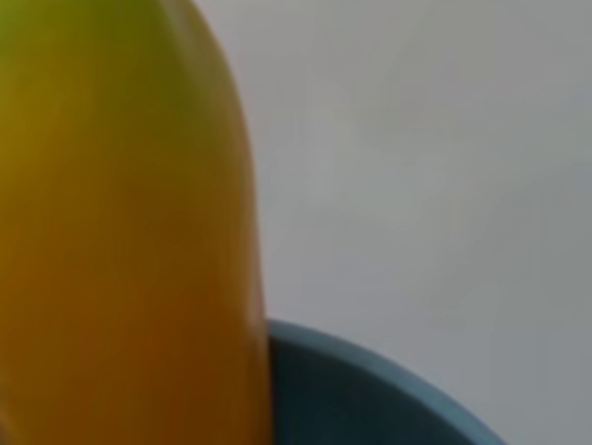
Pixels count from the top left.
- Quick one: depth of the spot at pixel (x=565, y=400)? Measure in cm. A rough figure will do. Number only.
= 27
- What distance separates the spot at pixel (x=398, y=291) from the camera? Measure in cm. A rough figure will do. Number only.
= 29
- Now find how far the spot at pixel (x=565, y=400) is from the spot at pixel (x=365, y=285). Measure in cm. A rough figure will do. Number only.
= 6
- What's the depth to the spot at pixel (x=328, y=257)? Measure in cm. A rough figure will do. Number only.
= 30
